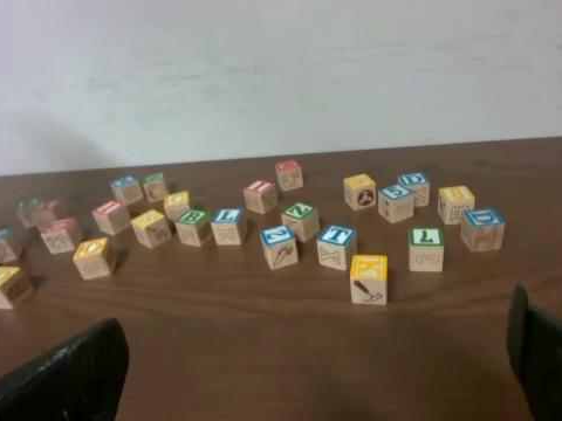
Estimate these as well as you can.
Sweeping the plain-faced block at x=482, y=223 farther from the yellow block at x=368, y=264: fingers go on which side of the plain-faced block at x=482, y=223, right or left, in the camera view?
left

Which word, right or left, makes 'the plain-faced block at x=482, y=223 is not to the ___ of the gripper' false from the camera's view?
right

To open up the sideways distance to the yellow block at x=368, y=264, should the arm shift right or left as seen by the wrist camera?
left

